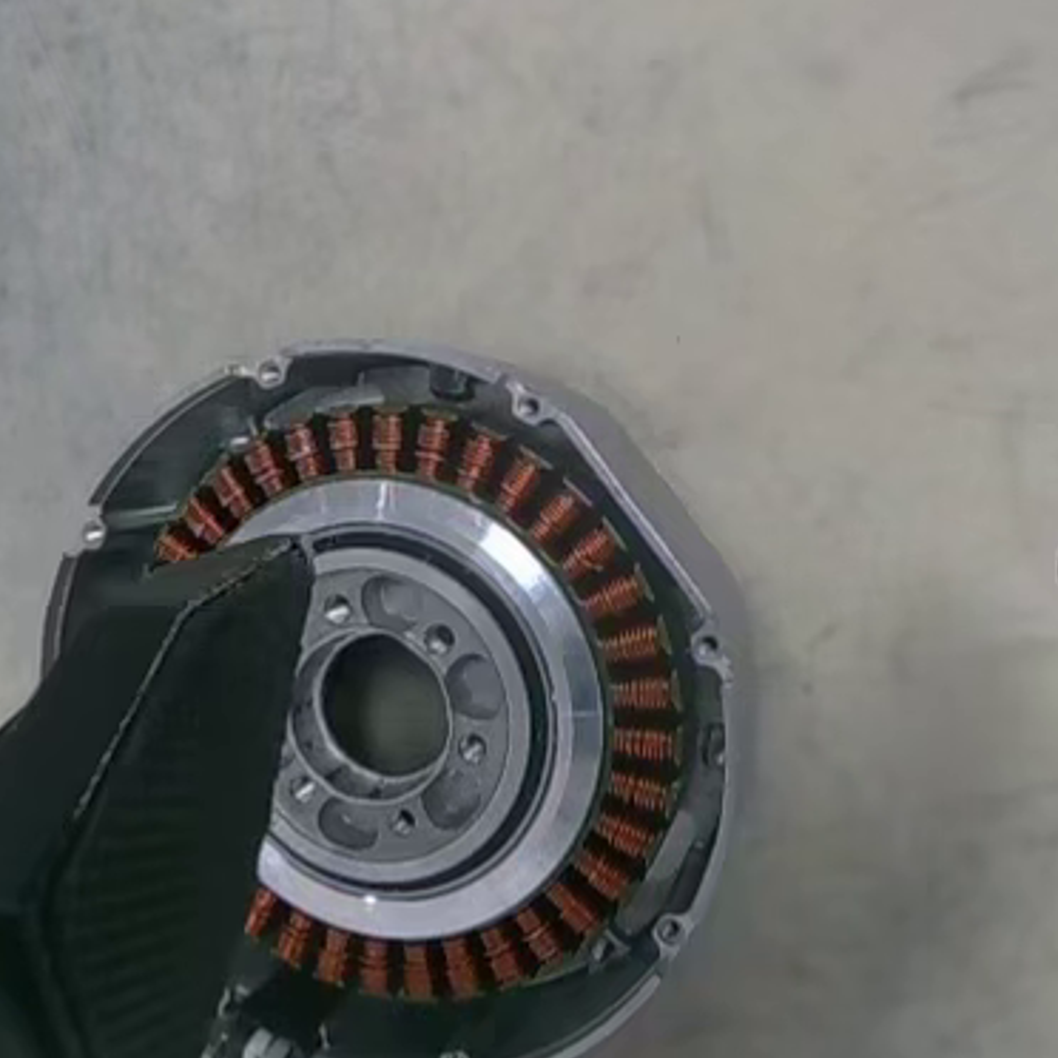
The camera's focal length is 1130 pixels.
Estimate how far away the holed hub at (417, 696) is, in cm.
14.5
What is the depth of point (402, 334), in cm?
15.2
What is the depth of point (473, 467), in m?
0.134
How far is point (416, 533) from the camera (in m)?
0.136
